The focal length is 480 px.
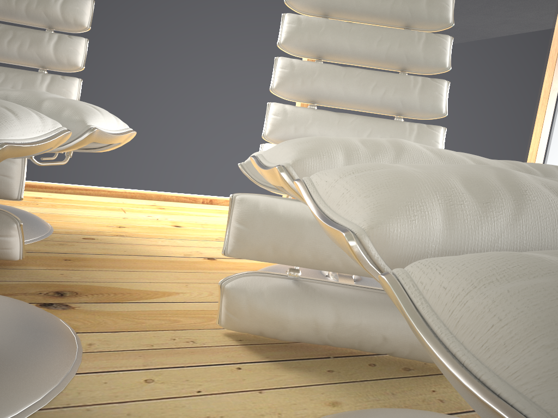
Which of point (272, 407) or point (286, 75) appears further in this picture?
point (286, 75)

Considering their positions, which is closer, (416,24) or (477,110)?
(416,24)

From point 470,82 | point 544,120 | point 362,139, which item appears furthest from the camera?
point 544,120

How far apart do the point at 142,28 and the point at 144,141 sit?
1.79ft

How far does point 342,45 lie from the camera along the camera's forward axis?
1.55m

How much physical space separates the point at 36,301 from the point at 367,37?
1.20 meters

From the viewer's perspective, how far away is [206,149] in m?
2.53

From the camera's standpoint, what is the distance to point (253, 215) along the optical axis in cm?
89

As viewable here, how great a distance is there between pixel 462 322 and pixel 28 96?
71cm

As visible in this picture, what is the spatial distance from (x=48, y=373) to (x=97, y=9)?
1.94m

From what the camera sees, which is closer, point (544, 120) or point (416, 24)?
point (416, 24)

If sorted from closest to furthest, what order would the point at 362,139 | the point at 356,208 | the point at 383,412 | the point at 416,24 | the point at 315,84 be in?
the point at 356,208 < the point at 362,139 < the point at 383,412 < the point at 315,84 < the point at 416,24

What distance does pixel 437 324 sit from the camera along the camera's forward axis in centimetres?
21

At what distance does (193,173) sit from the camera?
253cm

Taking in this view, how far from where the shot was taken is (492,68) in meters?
3.17

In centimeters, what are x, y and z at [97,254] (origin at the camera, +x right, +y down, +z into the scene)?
(-53, 18, 141)

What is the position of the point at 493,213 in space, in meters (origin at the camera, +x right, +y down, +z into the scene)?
(0.14, 0.01, 0.32)

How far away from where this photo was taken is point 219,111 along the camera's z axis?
2.53 meters

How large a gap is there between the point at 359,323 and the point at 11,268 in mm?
870

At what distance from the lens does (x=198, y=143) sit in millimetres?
2514

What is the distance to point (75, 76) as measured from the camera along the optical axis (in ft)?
7.35

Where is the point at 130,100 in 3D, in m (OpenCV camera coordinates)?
(-0.72, -0.46, 2.35)

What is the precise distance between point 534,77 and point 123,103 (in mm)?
2723
